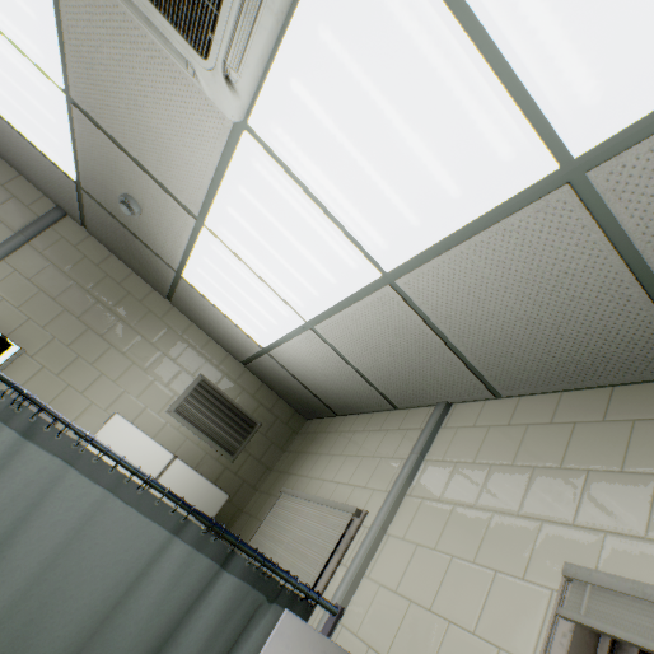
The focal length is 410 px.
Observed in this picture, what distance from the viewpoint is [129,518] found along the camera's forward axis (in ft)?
4.47

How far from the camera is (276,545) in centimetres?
296

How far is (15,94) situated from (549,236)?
11.5ft

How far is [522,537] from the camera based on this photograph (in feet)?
5.16

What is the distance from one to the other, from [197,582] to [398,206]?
165 centimetres

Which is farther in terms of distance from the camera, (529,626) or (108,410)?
(108,410)

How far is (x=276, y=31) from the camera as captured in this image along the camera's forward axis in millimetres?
1522

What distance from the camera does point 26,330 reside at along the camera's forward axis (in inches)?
148

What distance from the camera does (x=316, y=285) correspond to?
257 centimetres

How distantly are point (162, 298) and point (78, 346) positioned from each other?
2.92 ft

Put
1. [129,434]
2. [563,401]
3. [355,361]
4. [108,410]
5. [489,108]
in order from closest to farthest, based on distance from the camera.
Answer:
[489,108]
[563,401]
[355,361]
[129,434]
[108,410]

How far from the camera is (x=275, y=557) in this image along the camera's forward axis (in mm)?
2841

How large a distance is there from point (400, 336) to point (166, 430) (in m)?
2.76

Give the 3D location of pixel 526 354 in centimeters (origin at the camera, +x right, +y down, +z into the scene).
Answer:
(98, 14, 195)

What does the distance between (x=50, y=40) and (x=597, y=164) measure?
2.72 m

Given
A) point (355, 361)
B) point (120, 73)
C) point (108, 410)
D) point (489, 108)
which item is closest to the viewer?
point (489, 108)

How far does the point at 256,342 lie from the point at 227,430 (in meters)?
1.10

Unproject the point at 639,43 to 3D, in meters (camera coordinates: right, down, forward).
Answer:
(0.76, -0.68, 1.01)

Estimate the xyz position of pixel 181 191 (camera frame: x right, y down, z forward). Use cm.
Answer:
(-90, -84, 268)

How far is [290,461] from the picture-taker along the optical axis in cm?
418

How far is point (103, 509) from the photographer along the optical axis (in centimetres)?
134

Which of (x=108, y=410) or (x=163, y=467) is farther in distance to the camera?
(x=108, y=410)

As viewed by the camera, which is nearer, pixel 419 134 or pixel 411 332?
pixel 419 134
